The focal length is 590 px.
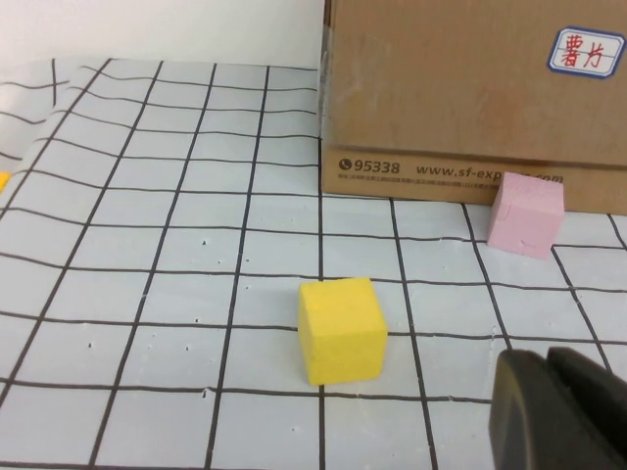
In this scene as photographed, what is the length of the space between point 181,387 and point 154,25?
0.404 m

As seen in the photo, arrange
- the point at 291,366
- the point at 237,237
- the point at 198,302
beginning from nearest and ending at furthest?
the point at 291,366, the point at 198,302, the point at 237,237

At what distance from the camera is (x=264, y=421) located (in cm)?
28.2

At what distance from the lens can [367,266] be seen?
1.213 feet

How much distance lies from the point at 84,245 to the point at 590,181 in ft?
1.088

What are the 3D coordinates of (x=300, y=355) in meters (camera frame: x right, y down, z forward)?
(-0.005, 0.060, 0.313)

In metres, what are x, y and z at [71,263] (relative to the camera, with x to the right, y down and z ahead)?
(-0.145, 0.013, 0.361)

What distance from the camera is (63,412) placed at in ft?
0.925

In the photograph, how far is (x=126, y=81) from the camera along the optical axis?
0.559 meters

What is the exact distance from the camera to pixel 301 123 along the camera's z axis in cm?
51.2

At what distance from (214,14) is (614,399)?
55.3 cm

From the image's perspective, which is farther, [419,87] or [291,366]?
[419,87]

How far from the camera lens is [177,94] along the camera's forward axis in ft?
1.791

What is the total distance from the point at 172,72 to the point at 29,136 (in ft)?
0.512

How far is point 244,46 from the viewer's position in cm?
58.8

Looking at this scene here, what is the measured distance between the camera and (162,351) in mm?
312

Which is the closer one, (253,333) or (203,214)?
(253,333)

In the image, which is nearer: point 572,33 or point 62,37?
point 572,33

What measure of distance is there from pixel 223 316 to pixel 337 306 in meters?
0.076

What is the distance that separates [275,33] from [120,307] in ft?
1.155

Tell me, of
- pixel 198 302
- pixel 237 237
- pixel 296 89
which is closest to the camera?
pixel 198 302

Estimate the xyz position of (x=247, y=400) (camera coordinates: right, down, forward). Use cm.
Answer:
(-3.1, 7.8, 29.1)

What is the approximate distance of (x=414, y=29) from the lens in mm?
333
